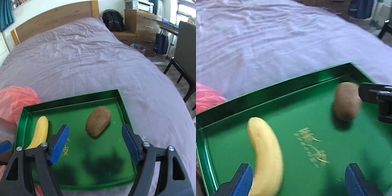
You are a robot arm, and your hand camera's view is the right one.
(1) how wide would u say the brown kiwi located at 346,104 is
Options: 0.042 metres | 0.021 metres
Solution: 0.042 metres
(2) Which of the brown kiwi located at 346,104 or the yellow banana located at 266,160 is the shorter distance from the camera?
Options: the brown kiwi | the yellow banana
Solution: the yellow banana
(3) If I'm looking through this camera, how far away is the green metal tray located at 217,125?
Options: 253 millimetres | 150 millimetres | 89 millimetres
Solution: 253 millimetres
